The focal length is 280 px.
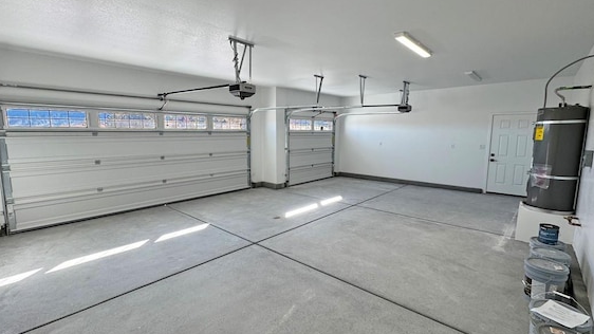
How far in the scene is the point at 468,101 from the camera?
709cm

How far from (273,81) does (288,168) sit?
8.03 ft

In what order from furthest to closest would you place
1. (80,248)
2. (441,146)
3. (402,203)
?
(441,146) → (402,203) → (80,248)

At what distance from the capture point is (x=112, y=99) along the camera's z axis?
15.9ft

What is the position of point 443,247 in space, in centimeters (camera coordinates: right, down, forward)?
(194, 107, 375)

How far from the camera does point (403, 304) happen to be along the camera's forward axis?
2.52 meters

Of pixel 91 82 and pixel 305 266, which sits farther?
pixel 91 82

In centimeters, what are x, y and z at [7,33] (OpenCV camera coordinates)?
(-336, -156, 319)

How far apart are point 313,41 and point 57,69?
3.94 meters

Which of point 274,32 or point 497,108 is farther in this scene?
point 497,108

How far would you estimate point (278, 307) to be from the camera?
246 cm

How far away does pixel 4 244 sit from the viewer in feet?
12.1

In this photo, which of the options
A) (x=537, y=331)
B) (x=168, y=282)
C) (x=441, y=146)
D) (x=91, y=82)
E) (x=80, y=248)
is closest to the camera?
(x=537, y=331)

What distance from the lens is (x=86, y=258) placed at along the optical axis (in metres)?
3.33

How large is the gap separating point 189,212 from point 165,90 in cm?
248

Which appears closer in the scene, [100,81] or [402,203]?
[100,81]

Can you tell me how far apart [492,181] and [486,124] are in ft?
4.59

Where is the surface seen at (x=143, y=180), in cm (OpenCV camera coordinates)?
(-298, 25, 536)

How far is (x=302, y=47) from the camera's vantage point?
3.74 m

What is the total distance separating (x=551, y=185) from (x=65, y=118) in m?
7.09

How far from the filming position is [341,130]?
31.7 feet

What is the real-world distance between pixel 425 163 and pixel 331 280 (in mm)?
6119

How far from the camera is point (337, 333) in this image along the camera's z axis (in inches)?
84.5
